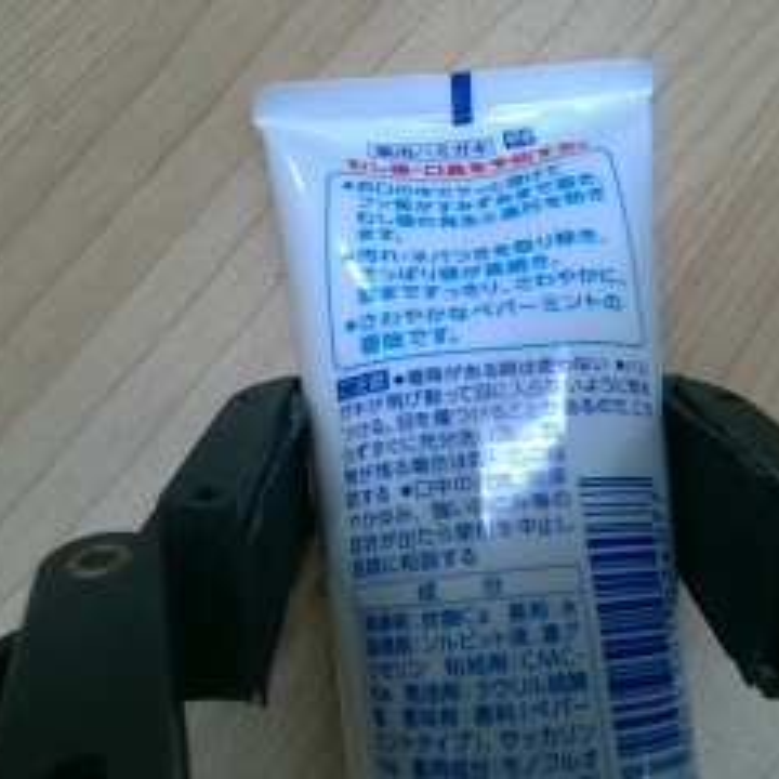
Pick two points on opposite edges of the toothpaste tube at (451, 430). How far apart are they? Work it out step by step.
Physical size ~ 4.0 cm
Edge pixels: (313, 439), (663, 417)
Size in pixels = sqrt((663 - 313)**2 + (439 - 417)**2) = 351 px
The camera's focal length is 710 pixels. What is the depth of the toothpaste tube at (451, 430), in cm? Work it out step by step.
Distance = focal length * physical size / size in pixels = 710 * 4.0 / 351 = 8.1 cm
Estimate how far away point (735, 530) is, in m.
0.074
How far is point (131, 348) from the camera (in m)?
0.112
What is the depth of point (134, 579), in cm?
6.2
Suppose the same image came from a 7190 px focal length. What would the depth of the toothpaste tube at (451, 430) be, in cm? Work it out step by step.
Distance = focal length * physical size / size in pixels = 7190 * 4.0 / 351 = 81.9 cm
